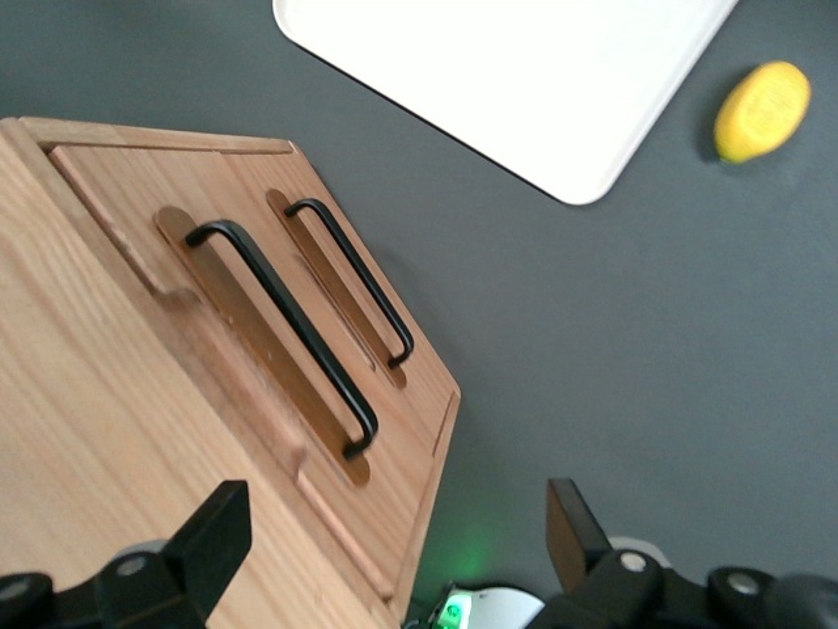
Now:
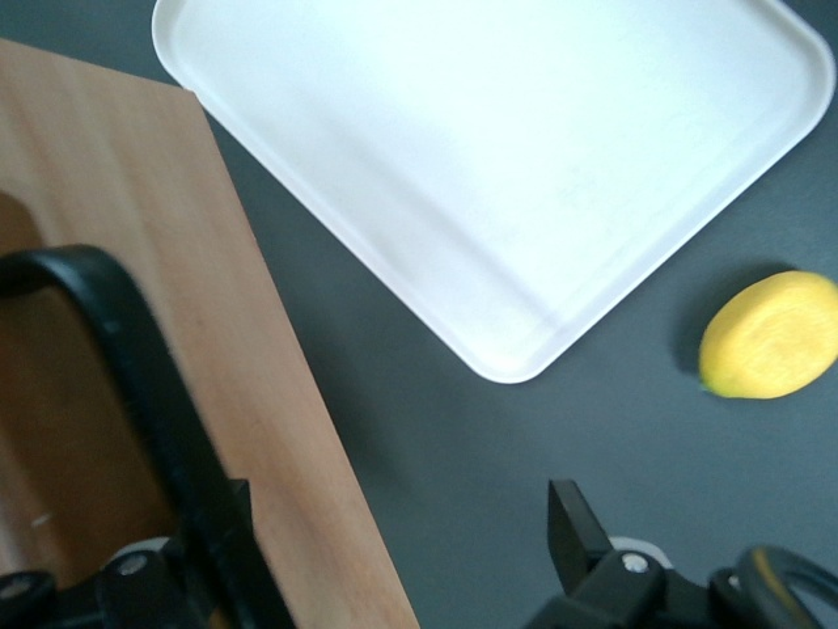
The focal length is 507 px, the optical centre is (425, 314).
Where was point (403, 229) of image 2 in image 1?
[490, 113]
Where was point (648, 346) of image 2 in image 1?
[679, 150]
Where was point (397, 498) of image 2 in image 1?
[517, 325]
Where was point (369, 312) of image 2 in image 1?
[473, 184]
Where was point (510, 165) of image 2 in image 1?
[559, 46]
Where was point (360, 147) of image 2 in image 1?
[447, 61]
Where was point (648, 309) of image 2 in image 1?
[674, 123]
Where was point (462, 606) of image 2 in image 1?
[581, 396]
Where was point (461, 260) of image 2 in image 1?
[536, 124]
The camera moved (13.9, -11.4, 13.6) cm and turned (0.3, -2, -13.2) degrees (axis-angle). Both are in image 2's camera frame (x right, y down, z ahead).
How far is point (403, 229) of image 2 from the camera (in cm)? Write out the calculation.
Same point in image 1: (490, 113)
Lens distortion: small
With the camera's turn undone = (490, 113) rotated by (-0.3, 2, 13.2) degrees = (552, 137)
Disparity in x = 552 − 403 = 149 px
Pixels from centre = 552 − 425 = 127 px
Depth = (focal length × move right − pixels from centre × move ahead) ÷ disparity = (507 × 13.9 − 127 × 13.6) ÷ 149 = (7047.3 − 1727.2) ÷ 149 = 5320.1 ÷ 149 = 35.7 cm
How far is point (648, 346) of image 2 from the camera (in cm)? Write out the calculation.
Same point in image 1: (679, 150)
Lens distortion: small
With the camera's turn undone = (679, 150) rotated by (-0.3, 2, 13.2) degrees = (732, 215)
Disparity in y = 215 − 346 = -131 px
Pixels from centre = 215 − 314 = -99 px
Depth = (focal length × move down − pixels from centre × move ahead) ÷ disparity = (507 × (-11.4) − (-99) × 13.6) ÷ (-131) = (-5779.8 − (-1346.4)) ÷ (-131) = -4433.4 ÷ (-131) = 33.8 cm
